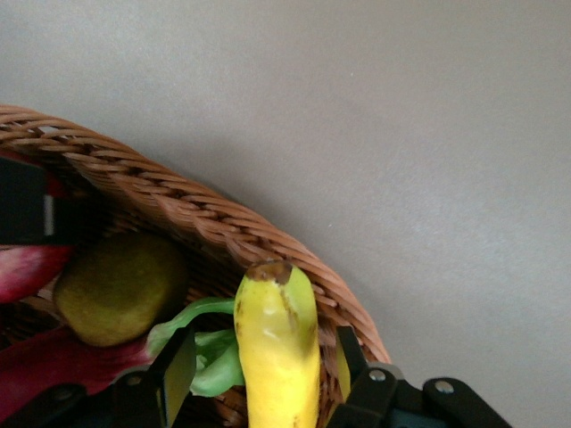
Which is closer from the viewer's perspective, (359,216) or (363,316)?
(363,316)

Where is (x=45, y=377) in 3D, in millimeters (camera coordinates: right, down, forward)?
(-115, 77, 162)

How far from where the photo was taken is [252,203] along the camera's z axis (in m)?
0.227

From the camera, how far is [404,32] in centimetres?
21.2

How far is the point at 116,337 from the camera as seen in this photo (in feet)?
0.585

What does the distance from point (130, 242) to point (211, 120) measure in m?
0.092

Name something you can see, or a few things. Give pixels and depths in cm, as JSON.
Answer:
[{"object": "dull green fruit", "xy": [119, 287], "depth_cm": 17.9}, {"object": "banana", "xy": [276, 349], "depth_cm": 14.0}]

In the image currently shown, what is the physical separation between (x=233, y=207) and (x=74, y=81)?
15.8cm

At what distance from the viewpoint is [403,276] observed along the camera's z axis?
0.735 feet

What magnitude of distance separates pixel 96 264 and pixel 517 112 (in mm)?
260

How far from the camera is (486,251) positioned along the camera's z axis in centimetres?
21.9

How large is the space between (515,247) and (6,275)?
11.00 inches

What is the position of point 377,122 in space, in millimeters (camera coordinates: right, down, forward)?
(57, -59, 217)

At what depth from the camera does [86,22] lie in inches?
8.89

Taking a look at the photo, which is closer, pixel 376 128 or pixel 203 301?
pixel 203 301

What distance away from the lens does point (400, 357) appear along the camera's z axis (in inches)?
8.99

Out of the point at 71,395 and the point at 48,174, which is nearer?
the point at 71,395

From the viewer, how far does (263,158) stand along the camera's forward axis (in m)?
0.224
